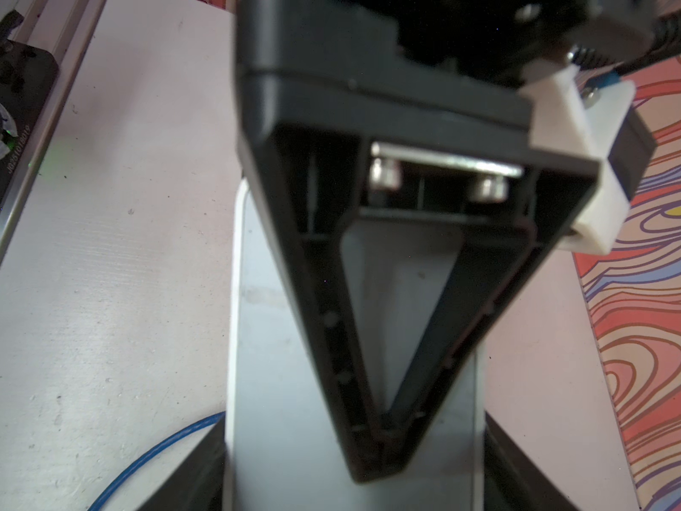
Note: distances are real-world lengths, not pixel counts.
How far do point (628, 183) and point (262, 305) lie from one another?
13.4cm

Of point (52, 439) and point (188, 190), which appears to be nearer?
point (52, 439)

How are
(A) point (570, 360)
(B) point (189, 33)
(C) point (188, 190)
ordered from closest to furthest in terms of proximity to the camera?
(C) point (188, 190) < (B) point (189, 33) < (A) point (570, 360)

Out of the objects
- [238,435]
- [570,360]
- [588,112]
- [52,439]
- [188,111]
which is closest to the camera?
[238,435]

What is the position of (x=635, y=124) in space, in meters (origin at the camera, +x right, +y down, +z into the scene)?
(0.105, -0.044, 0.099)

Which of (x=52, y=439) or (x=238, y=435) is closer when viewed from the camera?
(x=238, y=435)

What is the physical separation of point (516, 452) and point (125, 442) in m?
0.273

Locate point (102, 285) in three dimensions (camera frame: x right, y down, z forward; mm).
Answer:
(-202, 24, 249)

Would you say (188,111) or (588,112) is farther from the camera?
(188,111)

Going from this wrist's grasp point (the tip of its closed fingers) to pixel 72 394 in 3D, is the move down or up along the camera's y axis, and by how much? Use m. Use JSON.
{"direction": "down", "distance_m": 0.049}

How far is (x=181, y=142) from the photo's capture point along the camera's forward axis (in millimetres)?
310

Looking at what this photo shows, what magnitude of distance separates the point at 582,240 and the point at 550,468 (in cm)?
38.0

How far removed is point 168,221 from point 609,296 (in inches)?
25.13

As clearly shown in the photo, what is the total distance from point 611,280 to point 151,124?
68.0cm

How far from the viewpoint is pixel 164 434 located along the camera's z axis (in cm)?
23.2

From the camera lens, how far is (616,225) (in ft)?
0.335

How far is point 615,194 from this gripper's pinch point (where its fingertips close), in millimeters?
120

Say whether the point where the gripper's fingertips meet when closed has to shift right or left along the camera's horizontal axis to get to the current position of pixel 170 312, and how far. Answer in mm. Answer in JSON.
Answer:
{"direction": "left", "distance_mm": 153}

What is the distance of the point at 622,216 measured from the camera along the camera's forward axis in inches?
4.04

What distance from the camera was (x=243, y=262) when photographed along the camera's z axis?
0.261ft

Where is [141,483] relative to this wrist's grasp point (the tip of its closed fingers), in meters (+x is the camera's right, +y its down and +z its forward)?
(-0.151, 0.110, 0.125)

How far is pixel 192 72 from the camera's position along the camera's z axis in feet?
1.116

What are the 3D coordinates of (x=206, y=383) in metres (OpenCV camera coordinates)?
(-0.116, 0.104, 0.252)

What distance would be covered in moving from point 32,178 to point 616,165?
15.71 inches

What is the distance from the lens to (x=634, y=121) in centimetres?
9.8

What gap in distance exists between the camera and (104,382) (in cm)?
23.0

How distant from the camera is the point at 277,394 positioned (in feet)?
0.252
